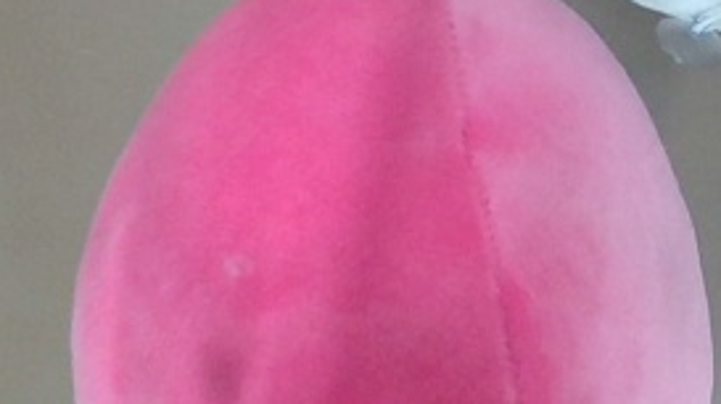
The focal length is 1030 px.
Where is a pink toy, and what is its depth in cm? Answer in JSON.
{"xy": [397, 326], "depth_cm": 16.5}
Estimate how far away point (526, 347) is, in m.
0.17
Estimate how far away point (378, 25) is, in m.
0.20
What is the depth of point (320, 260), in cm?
17.1
